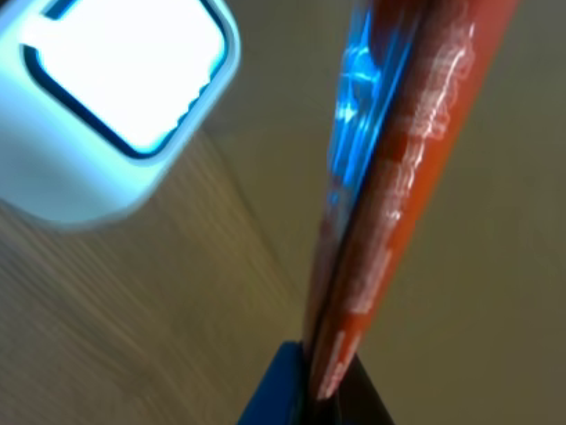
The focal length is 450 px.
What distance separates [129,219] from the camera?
270 mm

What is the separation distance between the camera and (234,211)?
1.175ft

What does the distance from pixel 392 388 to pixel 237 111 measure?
0.35 meters

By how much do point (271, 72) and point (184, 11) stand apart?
0.355 feet

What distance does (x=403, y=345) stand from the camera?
43.6 cm

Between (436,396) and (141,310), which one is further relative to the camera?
(436,396)

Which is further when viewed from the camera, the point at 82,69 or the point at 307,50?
the point at 307,50

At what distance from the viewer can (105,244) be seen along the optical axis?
0.837ft

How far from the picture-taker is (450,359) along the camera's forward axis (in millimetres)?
424

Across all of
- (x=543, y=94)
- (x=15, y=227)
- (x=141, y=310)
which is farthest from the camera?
(x=141, y=310)

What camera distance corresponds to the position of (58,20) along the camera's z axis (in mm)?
159

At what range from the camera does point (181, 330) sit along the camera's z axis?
11.83 inches

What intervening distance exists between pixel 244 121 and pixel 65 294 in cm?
16.4

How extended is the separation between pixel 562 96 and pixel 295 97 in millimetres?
162

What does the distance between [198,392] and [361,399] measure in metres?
0.27

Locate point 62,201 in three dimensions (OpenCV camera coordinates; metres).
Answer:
(-0.091, -0.005, 0.196)

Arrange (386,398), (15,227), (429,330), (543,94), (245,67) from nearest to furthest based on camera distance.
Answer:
1. (15,227)
2. (543,94)
3. (245,67)
4. (429,330)
5. (386,398)

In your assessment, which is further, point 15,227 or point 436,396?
point 436,396

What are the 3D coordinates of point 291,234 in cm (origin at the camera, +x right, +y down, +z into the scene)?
(0.8, 1.9, 39.0)

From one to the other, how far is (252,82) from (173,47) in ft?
0.38

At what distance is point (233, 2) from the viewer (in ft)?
0.89

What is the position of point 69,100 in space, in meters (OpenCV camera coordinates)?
(-0.076, -0.041, 0.167)

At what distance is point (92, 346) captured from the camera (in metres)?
0.24
